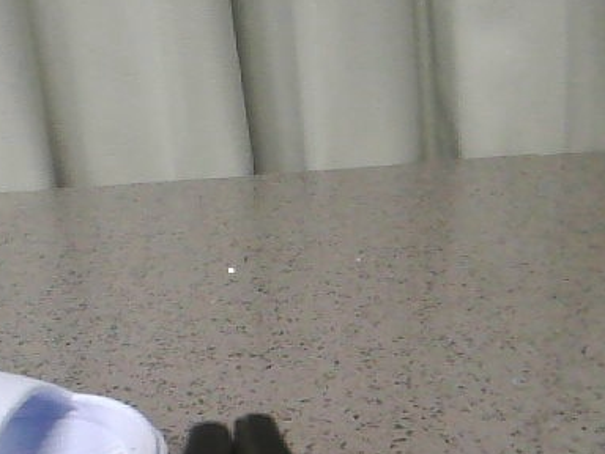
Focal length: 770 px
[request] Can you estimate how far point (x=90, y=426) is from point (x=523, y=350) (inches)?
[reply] Roughly 7.4 in.
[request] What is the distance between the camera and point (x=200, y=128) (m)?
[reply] Roughly 0.625 m.
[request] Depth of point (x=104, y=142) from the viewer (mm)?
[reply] 644 mm, roughly.
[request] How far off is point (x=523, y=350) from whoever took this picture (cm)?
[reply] 34.0 cm, roughly.
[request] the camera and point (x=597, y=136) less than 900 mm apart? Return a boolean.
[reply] true
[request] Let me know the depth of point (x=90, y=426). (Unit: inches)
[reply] I'd say 10.2 in.
